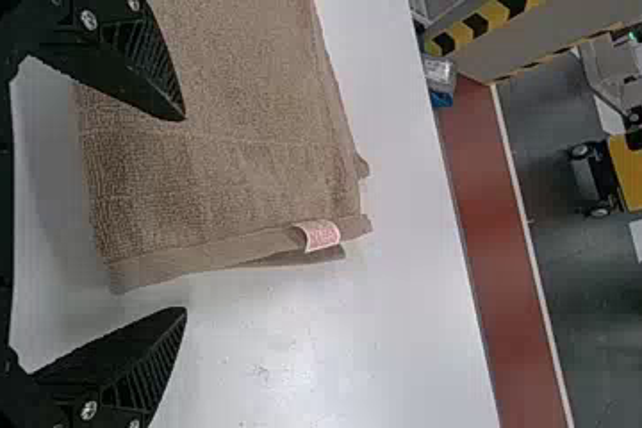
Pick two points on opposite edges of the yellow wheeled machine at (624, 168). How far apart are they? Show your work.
Real size ≈ 68.2 cm
Edges: (616, 136), (635, 208)
Apparent size = √((635 - 616)² + (208 - 136)²) = 74 px
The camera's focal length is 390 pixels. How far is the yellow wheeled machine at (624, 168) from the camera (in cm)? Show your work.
Depth = focal length × real size / apparent size = 390 × 68.2 / 74 = 359.4 cm
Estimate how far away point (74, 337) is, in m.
0.17
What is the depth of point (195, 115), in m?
0.22
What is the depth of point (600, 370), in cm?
307.2
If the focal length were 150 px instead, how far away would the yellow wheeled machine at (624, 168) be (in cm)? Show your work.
Depth = focal length × real size / apparent size = 150 × 68.2 / 74 = 138.2 cm
